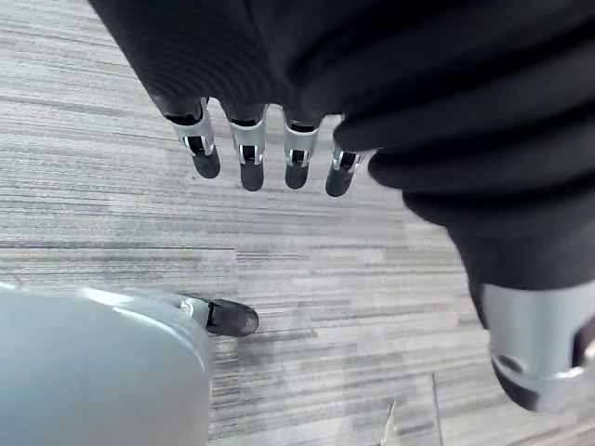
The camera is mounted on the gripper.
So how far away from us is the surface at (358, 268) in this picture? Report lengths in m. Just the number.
0.709
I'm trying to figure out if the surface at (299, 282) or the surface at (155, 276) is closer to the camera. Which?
surface at (155, 276)
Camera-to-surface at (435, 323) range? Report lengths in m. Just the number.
0.750
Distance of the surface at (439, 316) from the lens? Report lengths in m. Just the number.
0.761
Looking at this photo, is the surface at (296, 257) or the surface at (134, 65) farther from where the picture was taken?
surface at (296, 257)
